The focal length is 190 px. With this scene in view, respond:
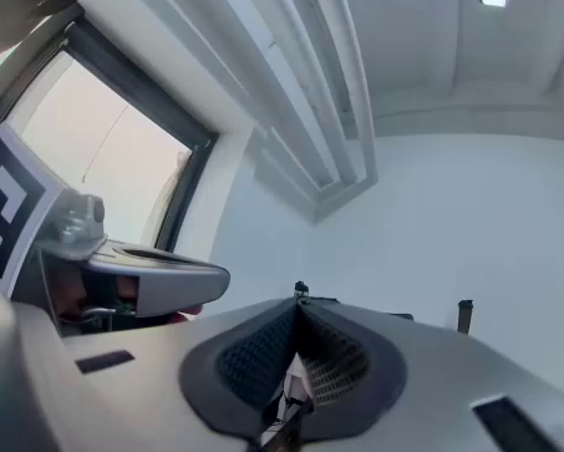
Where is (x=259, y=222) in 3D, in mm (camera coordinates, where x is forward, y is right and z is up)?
(1140, -136, 22)

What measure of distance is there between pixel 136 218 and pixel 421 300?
1.849 m

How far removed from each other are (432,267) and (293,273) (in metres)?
1.087

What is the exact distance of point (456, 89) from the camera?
4.211 feet

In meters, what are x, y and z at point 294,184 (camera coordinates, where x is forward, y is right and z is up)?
(1.509, 0.100, 0.337)

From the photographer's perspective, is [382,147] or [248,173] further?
[382,147]

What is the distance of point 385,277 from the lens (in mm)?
1325

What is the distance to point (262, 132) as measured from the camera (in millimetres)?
930

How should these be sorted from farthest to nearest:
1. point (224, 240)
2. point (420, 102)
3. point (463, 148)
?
1. point (420, 102)
2. point (463, 148)
3. point (224, 240)

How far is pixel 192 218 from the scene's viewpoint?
0.833 m

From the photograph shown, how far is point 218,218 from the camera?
75.9 centimetres

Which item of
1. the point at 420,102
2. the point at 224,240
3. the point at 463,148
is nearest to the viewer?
the point at 224,240

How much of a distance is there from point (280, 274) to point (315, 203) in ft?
2.570

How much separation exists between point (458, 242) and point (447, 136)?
1.014 metres

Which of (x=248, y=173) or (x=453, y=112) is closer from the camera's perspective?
(x=248, y=173)

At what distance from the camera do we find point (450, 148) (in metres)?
1.233

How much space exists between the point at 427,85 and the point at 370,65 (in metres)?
0.740

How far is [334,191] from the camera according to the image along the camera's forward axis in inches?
67.22

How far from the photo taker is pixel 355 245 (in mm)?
1496

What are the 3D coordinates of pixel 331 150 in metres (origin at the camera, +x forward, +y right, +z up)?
(1.273, 0.362, 0.555)

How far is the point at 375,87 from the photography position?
1.780 metres

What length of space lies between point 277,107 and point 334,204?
997 mm
